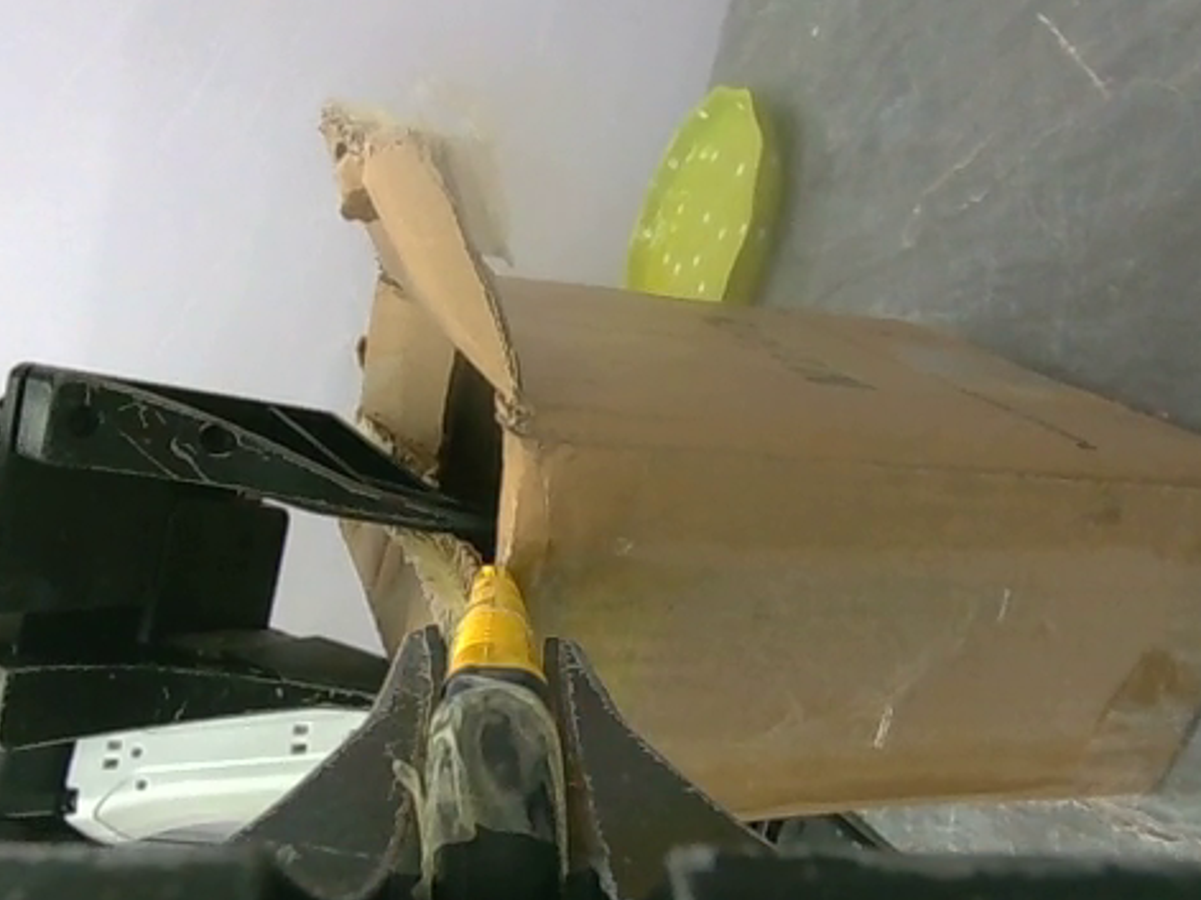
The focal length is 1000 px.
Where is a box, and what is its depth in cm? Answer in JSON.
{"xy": [863, 564], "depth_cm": 21.8}
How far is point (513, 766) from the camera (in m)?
0.09
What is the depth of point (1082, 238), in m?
0.35
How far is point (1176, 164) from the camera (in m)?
0.32
